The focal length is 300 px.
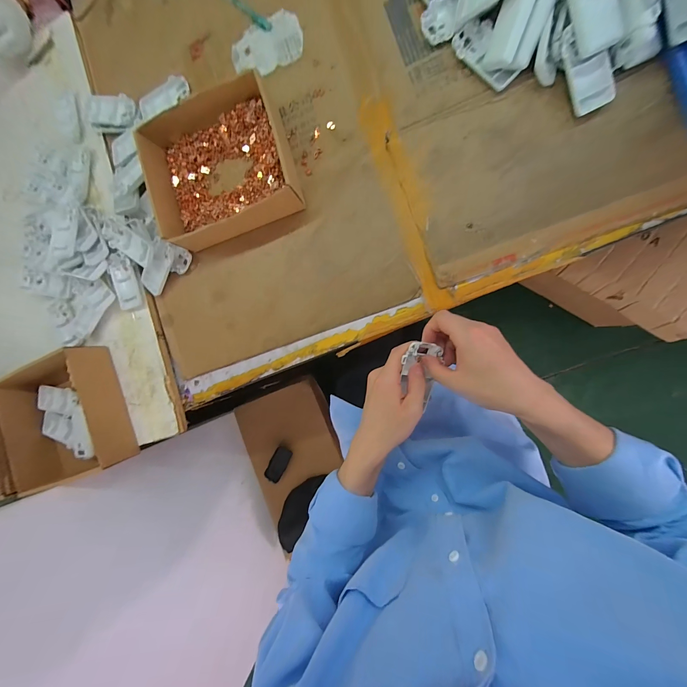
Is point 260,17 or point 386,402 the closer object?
point 386,402

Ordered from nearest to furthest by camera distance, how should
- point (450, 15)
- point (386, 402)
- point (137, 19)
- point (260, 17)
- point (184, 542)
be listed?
point (386, 402) < point (450, 15) < point (260, 17) < point (137, 19) < point (184, 542)

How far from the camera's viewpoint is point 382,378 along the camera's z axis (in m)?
0.345

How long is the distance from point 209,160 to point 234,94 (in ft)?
0.330

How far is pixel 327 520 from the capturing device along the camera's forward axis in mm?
371

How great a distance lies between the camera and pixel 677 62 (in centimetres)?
33.5

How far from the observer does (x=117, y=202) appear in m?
0.490

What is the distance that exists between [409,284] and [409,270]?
2.0 cm

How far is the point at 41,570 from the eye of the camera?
0.467m

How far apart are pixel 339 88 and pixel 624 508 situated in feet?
2.073

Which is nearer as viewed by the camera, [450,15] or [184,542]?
[450,15]

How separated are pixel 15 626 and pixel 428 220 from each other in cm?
84.5

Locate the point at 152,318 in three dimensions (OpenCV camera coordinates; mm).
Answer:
(-329, -43, 510)

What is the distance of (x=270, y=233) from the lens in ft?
1.545

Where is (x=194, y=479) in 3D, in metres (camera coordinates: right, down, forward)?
(-0.368, 0.337, 0.730)

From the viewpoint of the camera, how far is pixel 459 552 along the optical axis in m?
0.273

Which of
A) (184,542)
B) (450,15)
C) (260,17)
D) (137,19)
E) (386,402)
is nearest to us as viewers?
(386,402)

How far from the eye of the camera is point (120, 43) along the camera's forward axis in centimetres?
51.9

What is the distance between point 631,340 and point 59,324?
1508 mm

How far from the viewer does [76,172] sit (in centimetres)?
52.7

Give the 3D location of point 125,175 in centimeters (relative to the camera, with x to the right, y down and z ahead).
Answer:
(-36.8, -28.5, 49.9)

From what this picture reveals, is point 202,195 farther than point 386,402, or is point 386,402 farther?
point 202,195

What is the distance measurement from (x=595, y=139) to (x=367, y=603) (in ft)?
1.953
